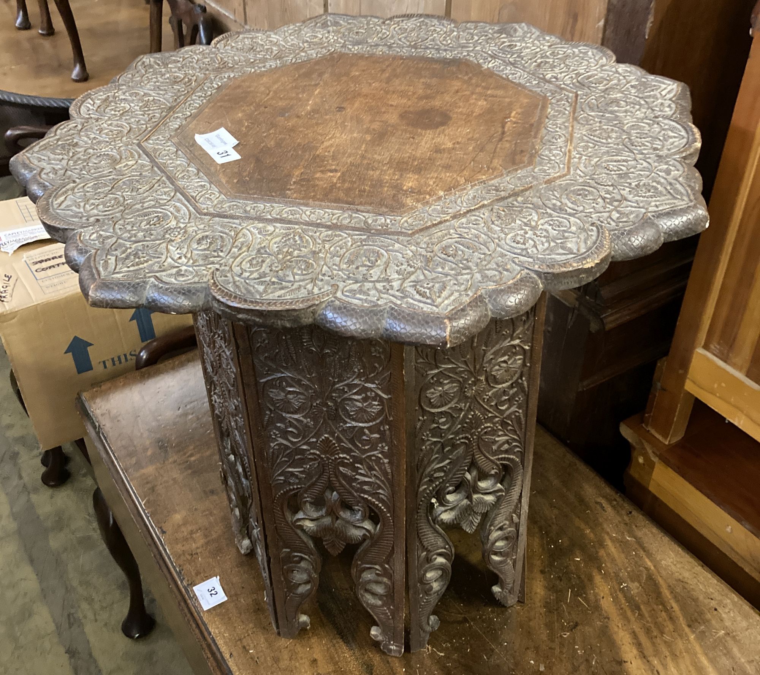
Judging by eye, the white lot label located at 219,145 is 105.2 cm from the camera.
The depth of the point at 469,159 is 101.7 cm.
Looking through the camera, the point at 531,256 is about 89.8 cm away.
Measured from the camera, the point at 251,83 is 117.4 cm away.
The distance between the lens and the point at 107,177 is 100.7 cm.
Measured in 3D, the distance from the point at 251,83 to the white lot label located at 219,145 is 15.1 cm.
The point at 469,159 and the point at 531,256 sit about 15.8 cm from each other.
